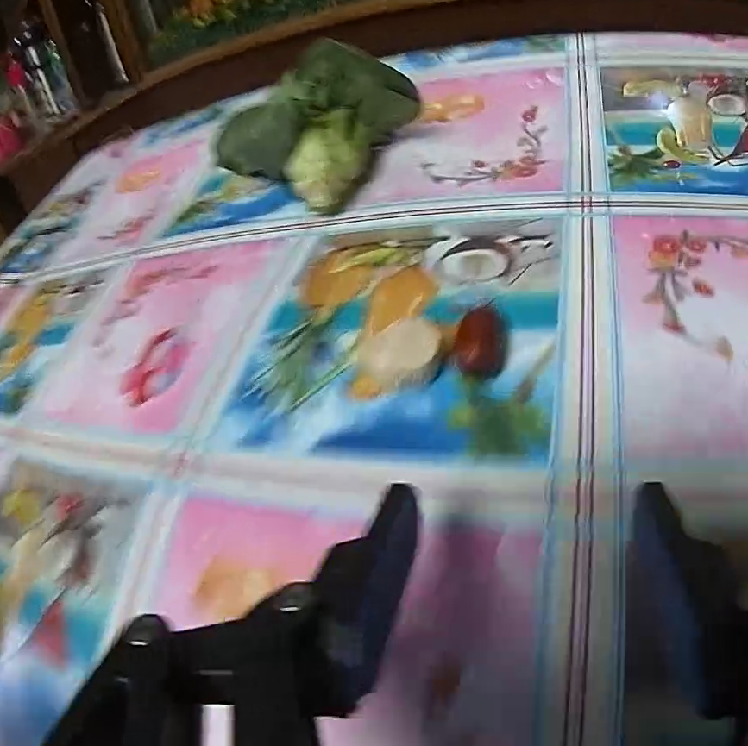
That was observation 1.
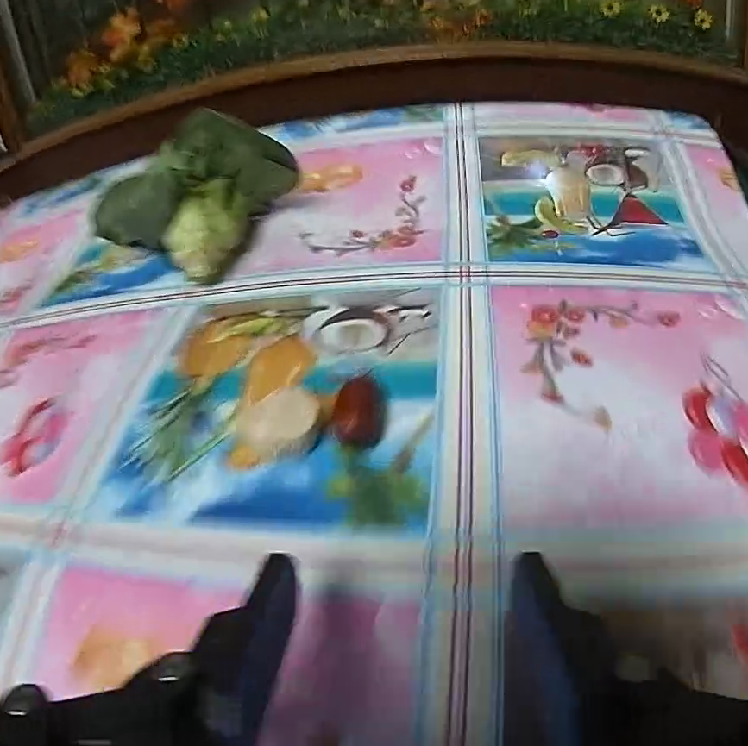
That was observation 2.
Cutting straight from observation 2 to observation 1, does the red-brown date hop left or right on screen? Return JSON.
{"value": "right"}
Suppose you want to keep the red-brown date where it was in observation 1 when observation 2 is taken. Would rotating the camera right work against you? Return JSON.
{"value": "yes"}
